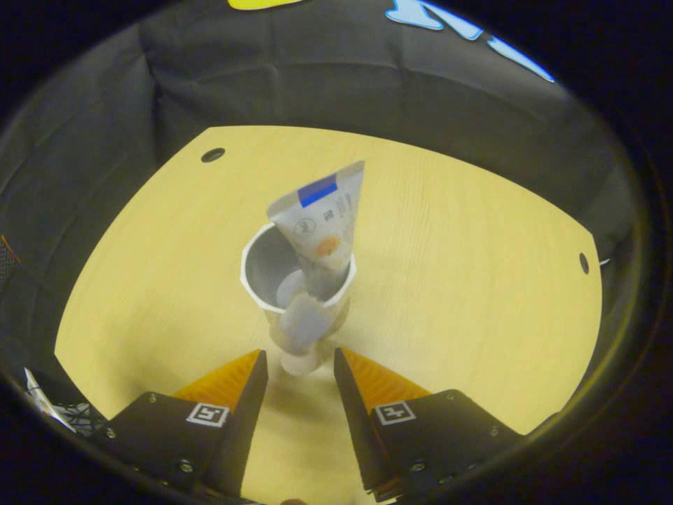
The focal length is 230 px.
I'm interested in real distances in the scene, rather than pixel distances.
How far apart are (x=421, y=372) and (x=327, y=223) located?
0.207 metres

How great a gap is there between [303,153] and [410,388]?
15.71 inches

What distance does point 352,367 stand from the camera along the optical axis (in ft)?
0.386

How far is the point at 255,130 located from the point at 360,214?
35.7 cm

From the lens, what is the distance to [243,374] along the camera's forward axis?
0.101 metres

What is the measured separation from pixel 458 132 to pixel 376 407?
0.535 metres

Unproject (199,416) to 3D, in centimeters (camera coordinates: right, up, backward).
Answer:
(-4.8, -7.0, -5.0)

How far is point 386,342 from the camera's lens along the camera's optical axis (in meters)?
0.211

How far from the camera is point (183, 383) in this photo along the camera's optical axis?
0.166 m

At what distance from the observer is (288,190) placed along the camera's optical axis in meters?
0.313

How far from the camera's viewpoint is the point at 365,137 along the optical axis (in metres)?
0.402

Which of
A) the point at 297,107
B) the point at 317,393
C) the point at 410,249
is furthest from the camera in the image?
the point at 297,107

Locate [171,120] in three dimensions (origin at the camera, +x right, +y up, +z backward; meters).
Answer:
(-0.497, 0.493, -0.448)

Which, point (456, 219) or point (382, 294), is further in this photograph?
point (456, 219)

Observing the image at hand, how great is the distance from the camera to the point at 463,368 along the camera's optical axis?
192 millimetres

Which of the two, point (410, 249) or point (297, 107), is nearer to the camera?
point (410, 249)

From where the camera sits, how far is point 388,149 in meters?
0.380

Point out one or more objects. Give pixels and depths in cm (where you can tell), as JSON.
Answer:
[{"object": "toothpaste tube", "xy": [322, 217], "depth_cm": 9.1}, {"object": "white cup", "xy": [263, 270]}, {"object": "grey-blue handle", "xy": [302, 325]}, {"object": "wooden desk", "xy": [450, 280], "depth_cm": 24.7}]
